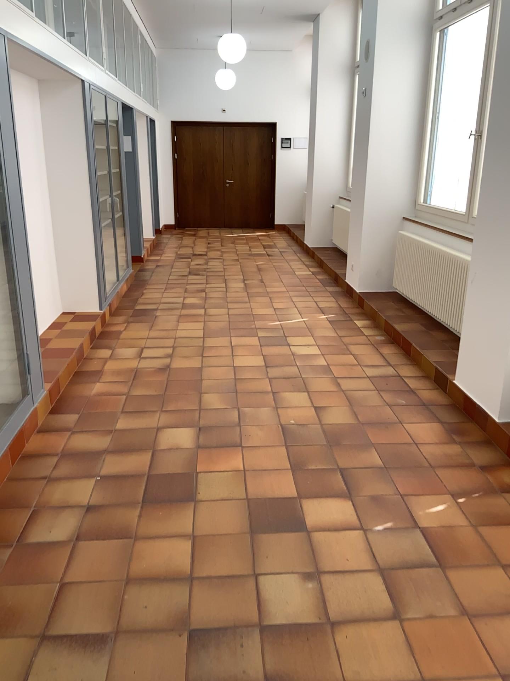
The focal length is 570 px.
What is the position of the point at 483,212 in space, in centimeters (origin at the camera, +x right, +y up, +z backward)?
(137, 72, -338)

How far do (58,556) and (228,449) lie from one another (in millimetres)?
1095

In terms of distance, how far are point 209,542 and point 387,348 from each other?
280cm

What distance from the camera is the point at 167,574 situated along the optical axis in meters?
2.21

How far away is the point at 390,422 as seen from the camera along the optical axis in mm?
3484

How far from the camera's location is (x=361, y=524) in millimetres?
2531

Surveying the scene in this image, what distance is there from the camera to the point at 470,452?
3.17m

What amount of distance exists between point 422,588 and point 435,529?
388mm

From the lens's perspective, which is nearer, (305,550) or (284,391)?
(305,550)

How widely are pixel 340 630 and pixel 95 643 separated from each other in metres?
0.83

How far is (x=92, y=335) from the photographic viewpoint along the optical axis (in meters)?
4.88

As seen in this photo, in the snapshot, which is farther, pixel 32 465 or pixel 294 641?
pixel 32 465

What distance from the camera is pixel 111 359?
441cm

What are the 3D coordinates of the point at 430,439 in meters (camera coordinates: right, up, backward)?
(1.03, -0.61, -3.30)

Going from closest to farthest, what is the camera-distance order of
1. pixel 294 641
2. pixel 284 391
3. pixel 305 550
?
1. pixel 294 641
2. pixel 305 550
3. pixel 284 391

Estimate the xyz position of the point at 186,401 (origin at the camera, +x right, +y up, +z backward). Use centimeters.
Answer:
(-45, -45, -373)

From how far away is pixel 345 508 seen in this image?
8.66 feet

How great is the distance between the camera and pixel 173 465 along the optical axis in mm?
2980

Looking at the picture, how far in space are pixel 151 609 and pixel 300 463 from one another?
119 centimetres

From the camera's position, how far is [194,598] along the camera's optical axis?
6.87 feet

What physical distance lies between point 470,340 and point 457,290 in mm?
812

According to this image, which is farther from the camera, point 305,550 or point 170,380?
point 170,380

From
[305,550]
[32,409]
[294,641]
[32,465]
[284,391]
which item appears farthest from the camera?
[284,391]
